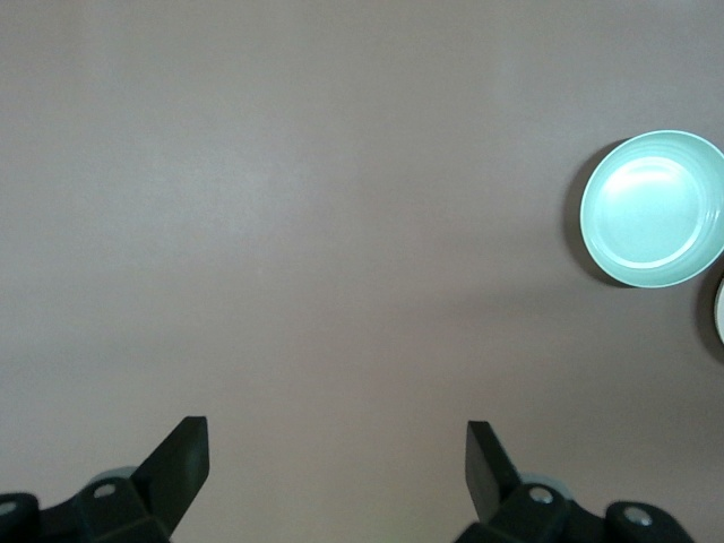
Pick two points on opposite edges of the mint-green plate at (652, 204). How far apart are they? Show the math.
Real span ≈ 19.6 cm
Edge pixels: (652, 132), (652, 286)
Apparent span = 286 − 132 = 154 px
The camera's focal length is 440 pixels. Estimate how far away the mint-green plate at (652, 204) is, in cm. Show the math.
Depth = focal length × real span ÷ apparent span = 440 × 19.6 ÷ 154 = 56.0 cm
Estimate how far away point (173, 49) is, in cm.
56.1
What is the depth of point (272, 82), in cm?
56.5
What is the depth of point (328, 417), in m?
0.635
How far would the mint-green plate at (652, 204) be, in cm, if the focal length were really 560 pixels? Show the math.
Depth = focal length × real span ÷ apparent span = 560 × 19.6 ÷ 154 = 71.3 cm
